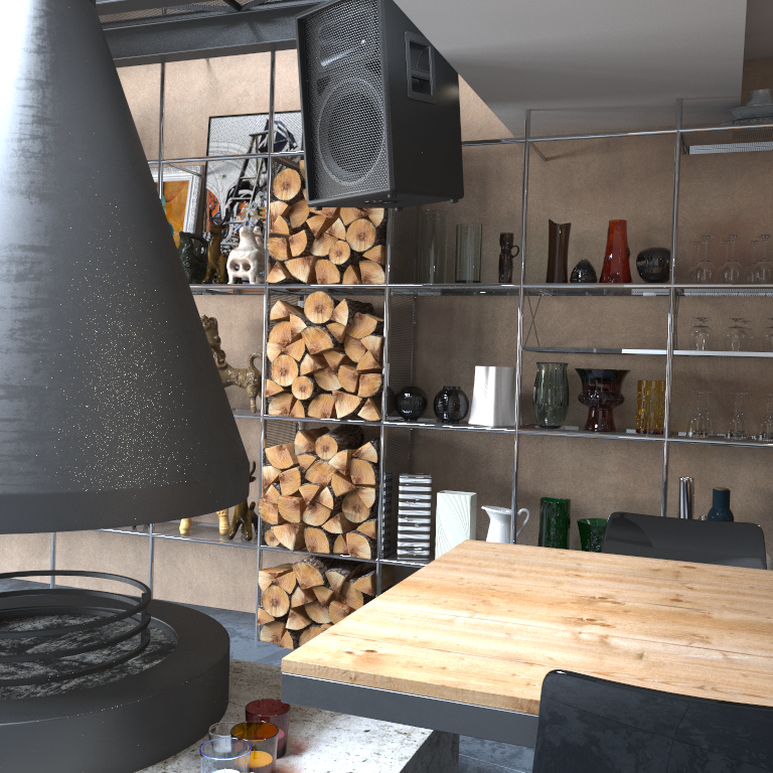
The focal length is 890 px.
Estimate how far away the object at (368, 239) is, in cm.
383.2
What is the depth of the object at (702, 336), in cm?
350.7
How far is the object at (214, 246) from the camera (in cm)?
411.8
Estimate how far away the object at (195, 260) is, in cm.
419.7
